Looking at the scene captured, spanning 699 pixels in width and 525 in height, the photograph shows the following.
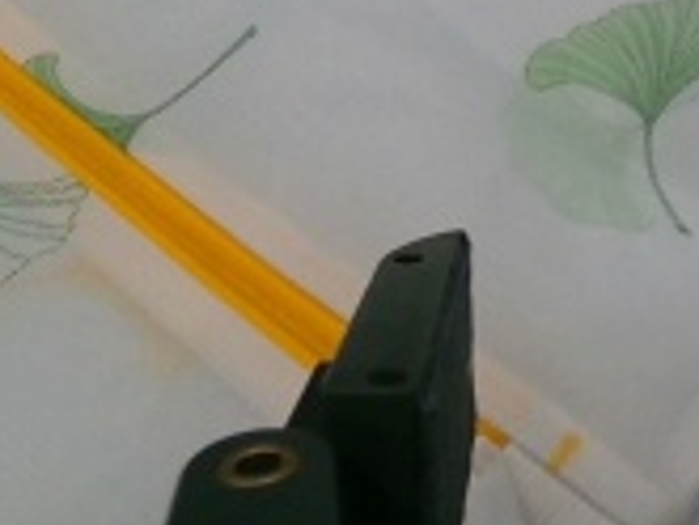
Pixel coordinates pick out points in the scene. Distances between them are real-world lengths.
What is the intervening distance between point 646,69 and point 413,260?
0.367ft

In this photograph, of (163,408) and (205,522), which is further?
(163,408)

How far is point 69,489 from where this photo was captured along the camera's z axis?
16.2 centimetres

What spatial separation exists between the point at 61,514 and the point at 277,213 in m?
0.065

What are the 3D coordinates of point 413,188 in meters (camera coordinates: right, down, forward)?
(0.013, -0.015, 0.186)

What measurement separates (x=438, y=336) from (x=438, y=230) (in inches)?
3.94

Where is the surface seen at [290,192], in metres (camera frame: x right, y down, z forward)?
(-0.011, -0.014, 0.190)

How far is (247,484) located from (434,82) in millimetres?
143

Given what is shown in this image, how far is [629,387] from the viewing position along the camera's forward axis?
0.154 meters

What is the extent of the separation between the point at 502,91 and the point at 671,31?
39 millimetres

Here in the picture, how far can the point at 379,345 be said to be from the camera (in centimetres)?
8.1

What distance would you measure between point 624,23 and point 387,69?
0.053 m

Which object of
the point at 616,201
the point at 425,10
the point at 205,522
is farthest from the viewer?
the point at 425,10

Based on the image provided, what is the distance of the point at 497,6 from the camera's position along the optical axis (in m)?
0.205

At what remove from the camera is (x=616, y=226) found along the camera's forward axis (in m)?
0.172

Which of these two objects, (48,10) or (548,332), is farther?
(48,10)

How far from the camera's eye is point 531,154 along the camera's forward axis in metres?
0.185

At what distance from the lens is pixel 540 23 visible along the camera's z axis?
200mm

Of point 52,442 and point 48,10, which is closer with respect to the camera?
point 52,442

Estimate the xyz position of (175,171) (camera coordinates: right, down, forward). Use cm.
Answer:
(-3.4, -1.9, 19.8)

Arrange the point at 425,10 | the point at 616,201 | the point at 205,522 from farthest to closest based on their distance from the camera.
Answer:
the point at 425,10
the point at 616,201
the point at 205,522

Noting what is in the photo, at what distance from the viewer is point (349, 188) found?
0.189 meters

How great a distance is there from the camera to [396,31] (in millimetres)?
207
